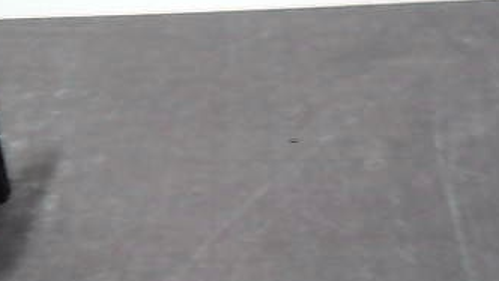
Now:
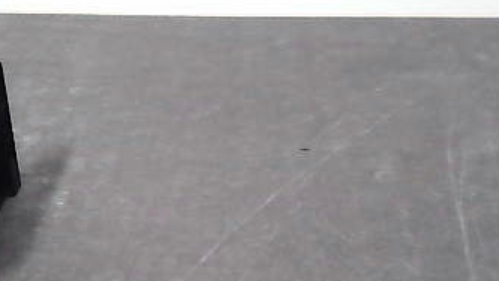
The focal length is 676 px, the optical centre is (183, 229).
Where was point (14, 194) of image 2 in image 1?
[3, 200]
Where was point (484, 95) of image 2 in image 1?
[471, 78]
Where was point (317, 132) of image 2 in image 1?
[306, 124]
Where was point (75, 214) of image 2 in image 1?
[67, 217]
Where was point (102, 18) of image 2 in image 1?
[86, 19]
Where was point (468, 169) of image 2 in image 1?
[457, 153]
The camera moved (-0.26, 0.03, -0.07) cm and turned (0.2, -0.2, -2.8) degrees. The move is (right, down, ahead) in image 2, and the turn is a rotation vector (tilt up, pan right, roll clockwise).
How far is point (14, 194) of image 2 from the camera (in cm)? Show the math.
In image 1: (3, 200)
Lens distortion: small
Without the rotation = (3, 200) rotated by (-0.2, 0.2, 2.8) degrees = (7, 194)
Disparity in x = 7 - 14 = -7 px, too small to triangulate
Depth ~ 40.0 cm
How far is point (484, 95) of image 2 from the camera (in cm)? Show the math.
In image 1: (471, 78)
Lens distortion: small
Without the rotation = (471, 78) rotated by (-0.2, 0.2, 2.8) degrees = (481, 95)
Disparity in x = 481 - 484 = -3 px, too small to triangulate
Depth ~ 52.7 cm
